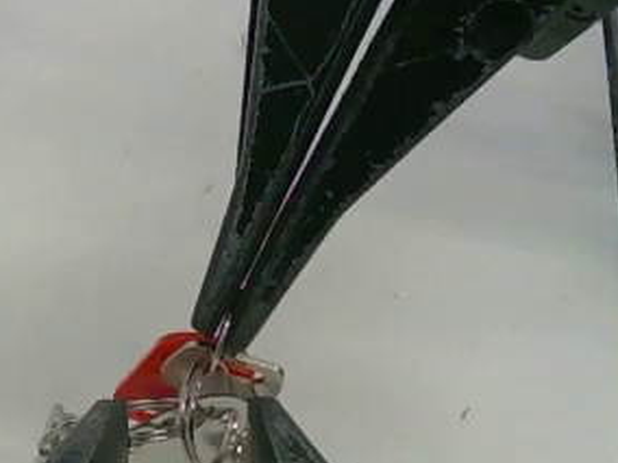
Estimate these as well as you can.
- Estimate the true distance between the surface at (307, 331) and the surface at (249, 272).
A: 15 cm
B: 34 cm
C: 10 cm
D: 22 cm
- D
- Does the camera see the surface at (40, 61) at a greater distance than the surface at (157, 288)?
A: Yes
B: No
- A
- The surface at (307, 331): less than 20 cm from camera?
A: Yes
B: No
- B
